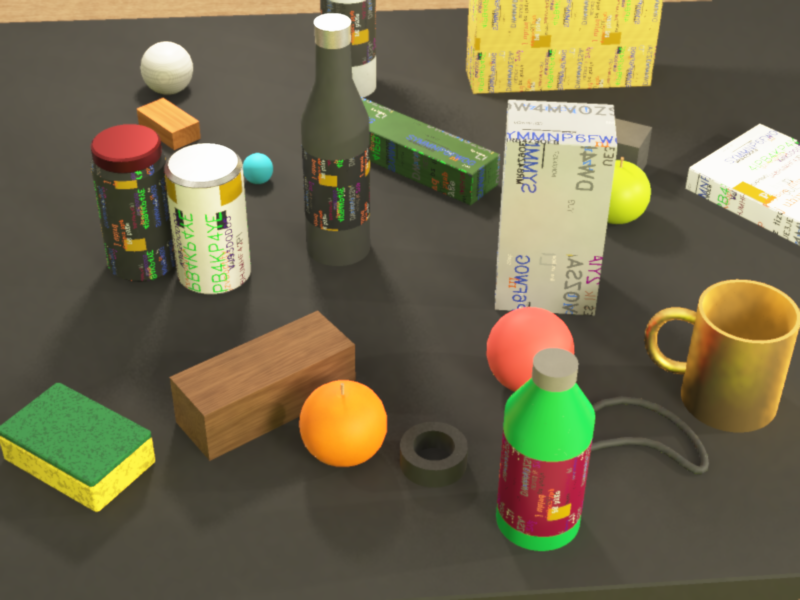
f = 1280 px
* **the spot at pixel 644,463 range from camera:** 0.985 m.
* **deeper of the sponge at 77,446 and the block at 169,123:** The block.
* **the spot at pixel 89,105 z distance from camera:** 1.399 m.
* **camera-to-spot at pixel 608,274 distance:** 1.170 m.
* **the spot at pixel 648,39 camera range:** 1.406 m.
